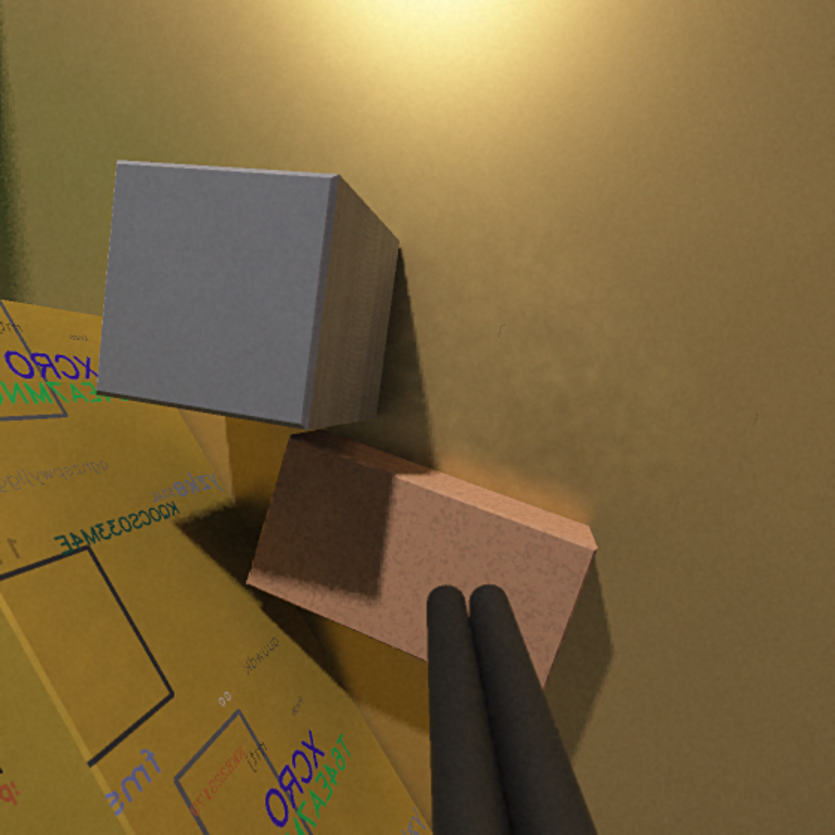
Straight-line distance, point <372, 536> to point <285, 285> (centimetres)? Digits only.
8

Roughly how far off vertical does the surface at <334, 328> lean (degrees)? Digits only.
0

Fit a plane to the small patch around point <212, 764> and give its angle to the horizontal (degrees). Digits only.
90

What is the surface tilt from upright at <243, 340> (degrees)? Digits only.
90

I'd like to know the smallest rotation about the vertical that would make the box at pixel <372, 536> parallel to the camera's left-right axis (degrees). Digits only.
18

